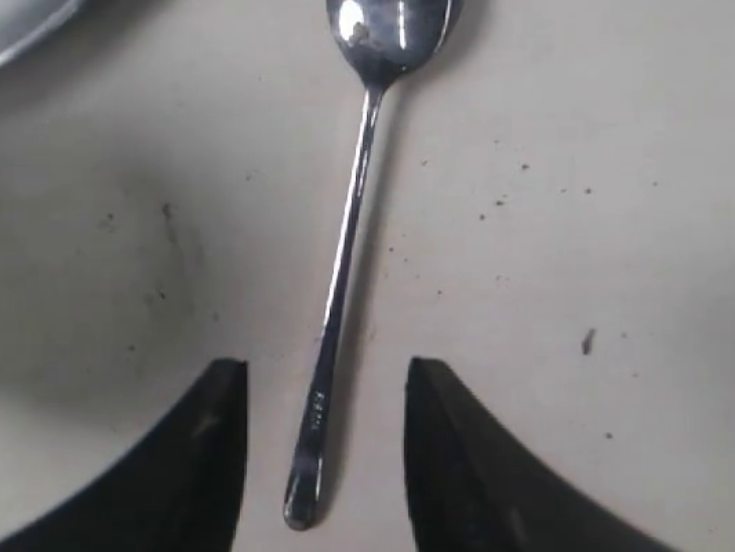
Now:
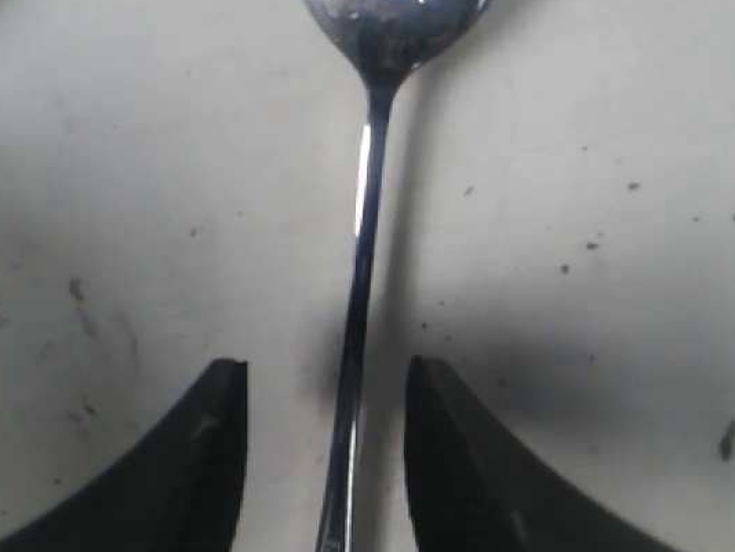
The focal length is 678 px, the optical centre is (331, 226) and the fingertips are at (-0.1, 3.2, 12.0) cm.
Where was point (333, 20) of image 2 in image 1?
[349, 49]
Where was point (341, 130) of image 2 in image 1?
[347, 120]
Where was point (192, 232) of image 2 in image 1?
[247, 178]
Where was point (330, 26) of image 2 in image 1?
[348, 53]
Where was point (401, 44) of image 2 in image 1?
[389, 66]
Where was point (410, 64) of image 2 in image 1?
[394, 78]
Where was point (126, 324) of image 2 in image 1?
[197, 236]
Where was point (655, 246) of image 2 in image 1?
[538, 206]
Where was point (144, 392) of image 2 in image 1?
[202, 285]
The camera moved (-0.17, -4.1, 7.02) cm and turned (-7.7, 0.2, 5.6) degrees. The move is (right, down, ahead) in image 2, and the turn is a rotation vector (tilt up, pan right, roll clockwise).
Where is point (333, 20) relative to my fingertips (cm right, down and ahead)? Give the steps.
Same point in image 1: (349, 49)
Lens distortion: small
With the camera's turn undone = (349, 49) rotated by (7.7, -0.2, -5.6) degrees = (325, -53)
Shift in y = -53 - 20 = -73 px
Pixels from centre = -53 - 226 = -279 px
Depth = (focal length * move down - pixels from centre * move ahead) / shift = (678 * (-4.1) - (-279) * 7.02) / (-73) = (-2779.8 - (-1958.58)) / (-73) = -821.22 / (-73) = 11.2 cm
Right of the camera = (x - centre x) * depth / focal length = (333 - 331) * 11.2 / 678 = 0.0 cm
Down from the camera = (y - centre y) * depth / focal length = (20 - 226) * 11.2 / 678 = -3.4 cm
Offset = (right, down, depth) - fingertips = (0.0, -3.4, 11.2) - (-0.1, 3.2, 12.0) = (0.1, -6.6, -0.8) cm
Would closing now pinch that exact spot? no
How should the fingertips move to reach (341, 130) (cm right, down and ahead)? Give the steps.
Same point in image 1: (347, 120)
Lens distortion: small
With the camera's turn undone = (347, 120) rotated by (7.7, -0.2, -5.6) degrees = (330, 23)
Shift in y = 23 - 130 = -107 px
Pixels from centre = 23 - 226 = -203 px
Depth = (focal length * move down - pixels from centre * move ahead) / shift = (678 * (-4.1) - (-203) * 7.02) / (-107) = (-2779.8 - (-1425.06)) / (-107) = -1354.74 / (-107) = 12.7 cm
Right of the camera = (x - centre x) * depth / focal length = (341 - 331) * 12.7 / 678 = 0.2 cm
Down from the camera = (y - centre y) * depth / focal length = (130 - 226) * 12.7 / 678 = -1.8 cm
Offset = (right, down, depth) - fingertips = (0.2, -1.8, 12.7) - (-0.1, 3.2, 12.0) = (0.3, -5.0, 0.7) cm
Would closing now pinch that exact spot? no
